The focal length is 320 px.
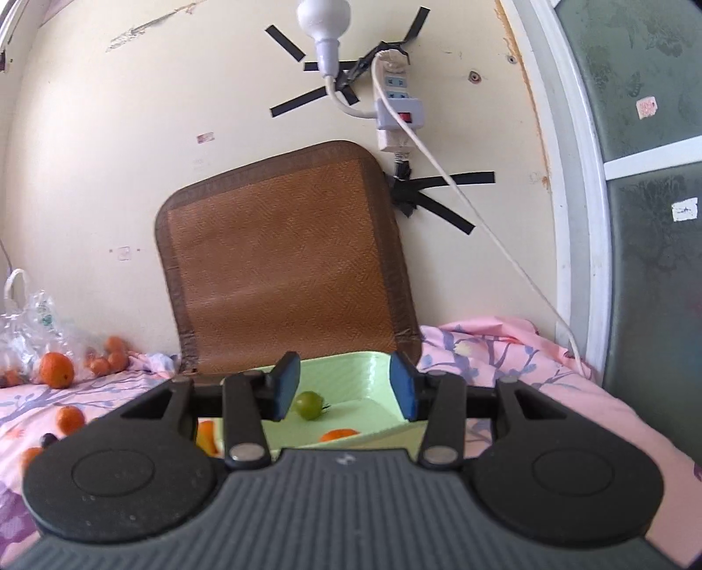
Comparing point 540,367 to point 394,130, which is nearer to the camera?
point 540,367

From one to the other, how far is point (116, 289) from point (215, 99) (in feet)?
1.312

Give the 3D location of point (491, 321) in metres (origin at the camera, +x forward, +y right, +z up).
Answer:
(0.439, 0.216, -0.059)

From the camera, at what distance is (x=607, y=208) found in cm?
31.6

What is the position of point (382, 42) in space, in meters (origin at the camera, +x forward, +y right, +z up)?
(0.398, 0.061, 0.361)

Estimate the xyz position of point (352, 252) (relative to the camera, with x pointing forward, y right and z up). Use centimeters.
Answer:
(45.8, 1.3, 4.0)

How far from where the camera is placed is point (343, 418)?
0.306 meters

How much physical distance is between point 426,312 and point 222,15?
66.9cm

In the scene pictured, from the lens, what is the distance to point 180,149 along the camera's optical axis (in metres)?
0.486

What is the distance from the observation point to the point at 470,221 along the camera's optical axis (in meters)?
0.463

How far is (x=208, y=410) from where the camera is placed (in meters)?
0.084

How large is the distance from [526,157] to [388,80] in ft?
0.821

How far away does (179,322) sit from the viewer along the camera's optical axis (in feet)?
1.672

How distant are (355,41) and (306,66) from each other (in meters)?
0.093

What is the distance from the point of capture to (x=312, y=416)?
30.8 cm

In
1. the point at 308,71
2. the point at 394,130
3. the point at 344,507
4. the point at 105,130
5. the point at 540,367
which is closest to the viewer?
the point at 344,507

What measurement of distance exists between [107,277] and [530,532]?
699 mm

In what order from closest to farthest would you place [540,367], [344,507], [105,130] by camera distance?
[344,507] → [540,367] → [105,130]

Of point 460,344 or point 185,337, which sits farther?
point 185,337

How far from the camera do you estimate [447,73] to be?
0.436 metres

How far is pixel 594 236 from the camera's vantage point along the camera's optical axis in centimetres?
35.0

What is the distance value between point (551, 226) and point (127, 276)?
2.470ft
